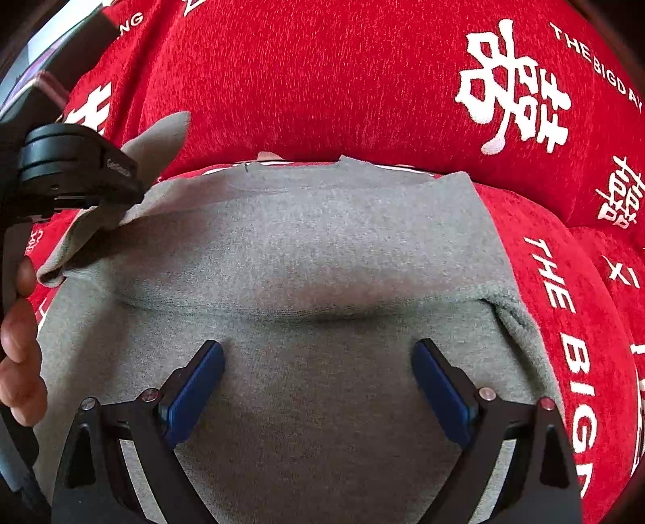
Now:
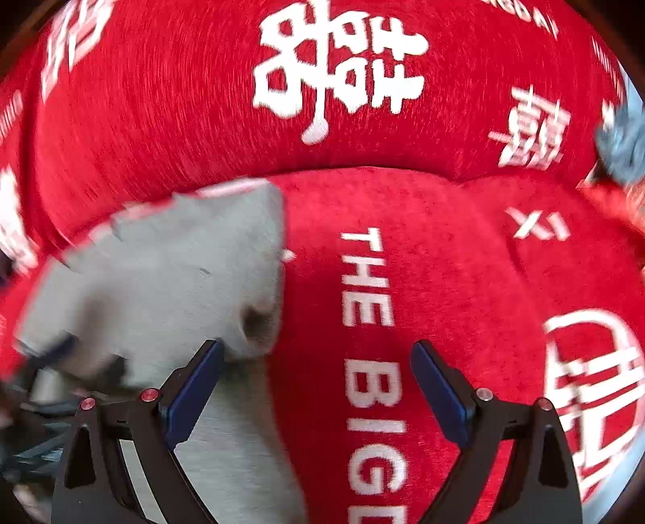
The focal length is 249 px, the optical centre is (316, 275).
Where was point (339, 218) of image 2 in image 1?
[514, 224]
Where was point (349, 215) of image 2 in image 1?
[520, 224]
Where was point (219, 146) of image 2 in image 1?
[411, 122]
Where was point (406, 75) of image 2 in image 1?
[558, 124]
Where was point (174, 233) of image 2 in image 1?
[351, 186]
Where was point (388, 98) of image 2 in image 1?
[547, 138]
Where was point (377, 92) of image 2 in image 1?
[541, 131]
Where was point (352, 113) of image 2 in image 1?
[523, 141]
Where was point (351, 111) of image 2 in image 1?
[523, 139]
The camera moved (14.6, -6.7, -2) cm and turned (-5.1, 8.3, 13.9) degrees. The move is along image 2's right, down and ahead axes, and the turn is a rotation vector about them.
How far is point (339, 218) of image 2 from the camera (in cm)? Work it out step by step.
Match in image 1: (514, 224)
Lens distortion: too large to triangulate
Depth by eye ≈ 25.0 cm
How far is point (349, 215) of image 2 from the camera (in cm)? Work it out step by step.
Match in image 1: (520, 224)
Lens distortion: too large to triangulate
Depth by eye ≈ 25.2 cm
